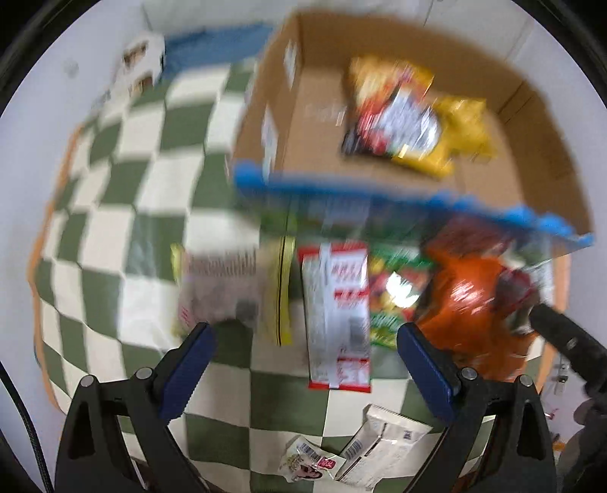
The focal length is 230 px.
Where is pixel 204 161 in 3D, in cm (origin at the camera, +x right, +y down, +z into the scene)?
(-10.5, -10.0, 21.0)

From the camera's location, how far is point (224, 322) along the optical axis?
19.3cm

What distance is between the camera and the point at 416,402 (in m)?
0.177

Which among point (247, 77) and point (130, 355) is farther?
point (247, 77)

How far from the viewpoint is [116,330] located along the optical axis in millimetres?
179

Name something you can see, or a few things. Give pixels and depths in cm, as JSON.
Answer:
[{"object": "checked green-and-white bench cloth", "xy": [125, 212], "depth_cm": 20.2}]

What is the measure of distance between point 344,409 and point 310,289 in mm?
119

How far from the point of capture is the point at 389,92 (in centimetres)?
19.0

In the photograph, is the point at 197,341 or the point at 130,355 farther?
the point at 130,355

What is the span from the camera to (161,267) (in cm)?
19.6

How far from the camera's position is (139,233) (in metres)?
0.200

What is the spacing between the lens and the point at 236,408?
0.182m

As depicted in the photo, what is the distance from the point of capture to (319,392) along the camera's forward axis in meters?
0.184

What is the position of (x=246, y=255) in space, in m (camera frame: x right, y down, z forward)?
(-0.052, -0.002, 0.200)

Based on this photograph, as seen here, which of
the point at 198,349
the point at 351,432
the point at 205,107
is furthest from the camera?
the point at 205,107

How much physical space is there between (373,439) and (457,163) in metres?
0.310

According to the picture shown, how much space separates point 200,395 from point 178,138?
0.908 ft

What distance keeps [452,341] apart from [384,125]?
0.202m
